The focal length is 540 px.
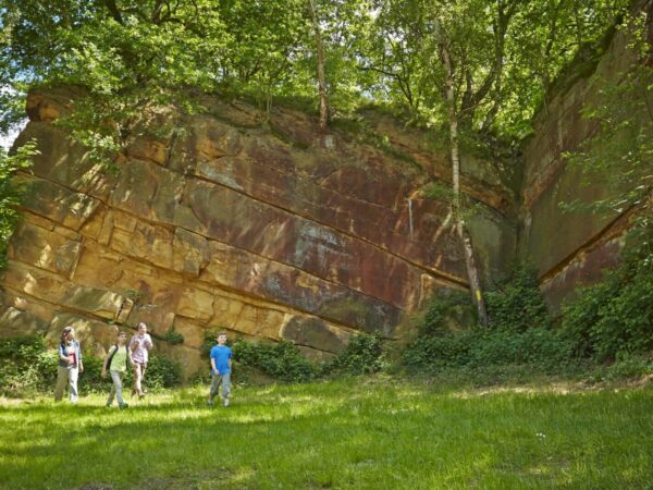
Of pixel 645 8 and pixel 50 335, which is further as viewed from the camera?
pixel 50 335

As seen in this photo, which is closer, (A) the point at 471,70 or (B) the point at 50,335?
(B) the point at 50,335

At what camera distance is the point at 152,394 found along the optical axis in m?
15.3

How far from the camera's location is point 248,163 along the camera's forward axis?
775 inches

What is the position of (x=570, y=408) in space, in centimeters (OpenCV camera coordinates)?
(395, 265, 868)

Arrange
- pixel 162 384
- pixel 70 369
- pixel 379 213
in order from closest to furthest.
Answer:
1. pixel 70 369
2. pixel 162 384
3. pixel 379 213

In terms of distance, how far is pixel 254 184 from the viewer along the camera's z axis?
64.1ft

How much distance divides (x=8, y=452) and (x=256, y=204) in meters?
12.5

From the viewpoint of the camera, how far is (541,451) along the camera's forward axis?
22.1 feet

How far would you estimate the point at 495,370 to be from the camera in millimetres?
14258

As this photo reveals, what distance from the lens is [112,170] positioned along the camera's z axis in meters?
18.3

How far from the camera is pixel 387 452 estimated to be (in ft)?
23.8

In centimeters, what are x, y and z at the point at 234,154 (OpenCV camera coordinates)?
(-337, -333, 1969)

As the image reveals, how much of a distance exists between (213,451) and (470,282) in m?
13.3

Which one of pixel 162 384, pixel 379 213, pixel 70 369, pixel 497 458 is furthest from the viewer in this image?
pixel 379 213

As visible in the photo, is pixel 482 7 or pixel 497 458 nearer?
pixel 497 458

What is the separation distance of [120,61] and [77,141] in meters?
3.29

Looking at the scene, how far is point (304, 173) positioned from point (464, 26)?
7.60m

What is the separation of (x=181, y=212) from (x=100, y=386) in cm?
623

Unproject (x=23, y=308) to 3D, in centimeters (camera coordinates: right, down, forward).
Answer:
(-981, 206, 1739)

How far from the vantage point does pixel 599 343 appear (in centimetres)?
1319

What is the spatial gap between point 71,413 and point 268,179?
10847 mm

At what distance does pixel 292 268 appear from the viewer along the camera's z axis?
19.0 metres
